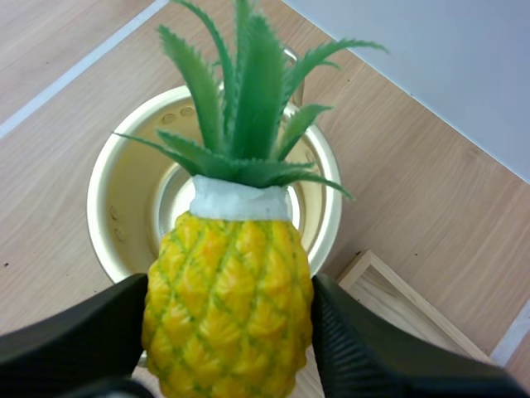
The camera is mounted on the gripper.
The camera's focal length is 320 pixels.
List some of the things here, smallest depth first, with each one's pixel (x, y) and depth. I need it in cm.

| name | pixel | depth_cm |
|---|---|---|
| metal pot | [137, 195] | 24.6 |
| wooden tray | [368, 279] | 25.2 |

